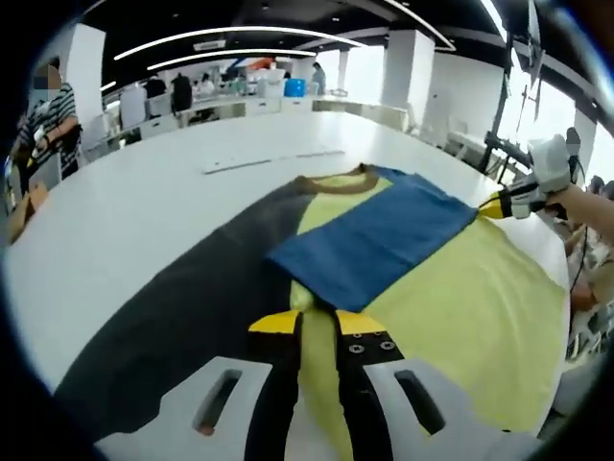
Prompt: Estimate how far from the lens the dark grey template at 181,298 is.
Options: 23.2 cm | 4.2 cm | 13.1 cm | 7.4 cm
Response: 13.1 cm

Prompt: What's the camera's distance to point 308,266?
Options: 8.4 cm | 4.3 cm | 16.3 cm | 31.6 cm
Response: 16.3 cm

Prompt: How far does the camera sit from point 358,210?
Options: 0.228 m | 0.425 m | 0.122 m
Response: 0.228 m

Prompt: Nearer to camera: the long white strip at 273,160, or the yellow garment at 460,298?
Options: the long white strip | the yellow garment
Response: the yellow garment

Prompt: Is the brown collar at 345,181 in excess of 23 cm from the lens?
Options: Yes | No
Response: Yes

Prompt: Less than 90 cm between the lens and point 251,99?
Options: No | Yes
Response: No

